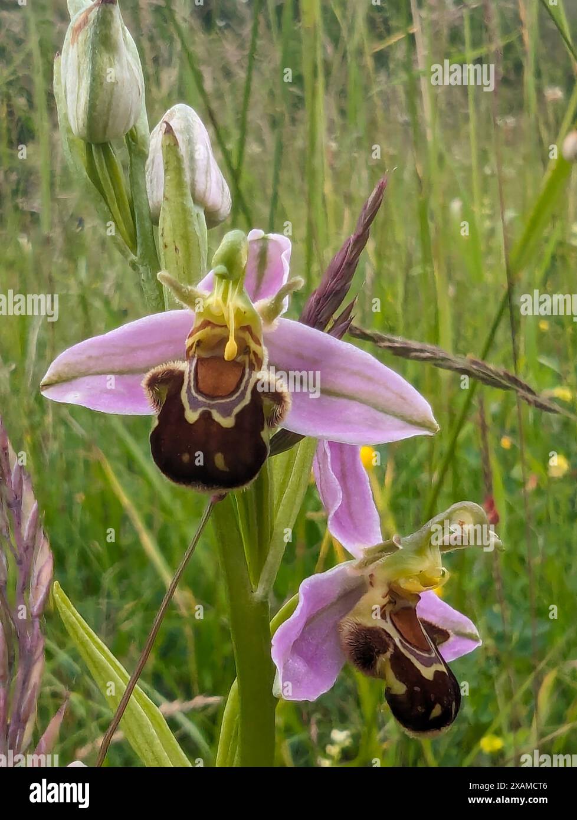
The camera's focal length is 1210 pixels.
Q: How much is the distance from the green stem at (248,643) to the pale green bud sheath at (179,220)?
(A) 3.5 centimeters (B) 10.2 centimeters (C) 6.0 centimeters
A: A
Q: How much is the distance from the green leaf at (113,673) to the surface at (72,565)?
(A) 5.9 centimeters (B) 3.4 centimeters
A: B
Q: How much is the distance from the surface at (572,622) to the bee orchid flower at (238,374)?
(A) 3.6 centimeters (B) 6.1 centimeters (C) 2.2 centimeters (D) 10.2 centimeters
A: B
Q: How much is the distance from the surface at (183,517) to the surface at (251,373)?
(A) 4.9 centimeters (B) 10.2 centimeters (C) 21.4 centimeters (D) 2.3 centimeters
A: A
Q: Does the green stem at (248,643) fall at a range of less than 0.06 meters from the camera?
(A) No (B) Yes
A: A
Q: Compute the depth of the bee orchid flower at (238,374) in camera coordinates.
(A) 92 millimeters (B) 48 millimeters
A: A
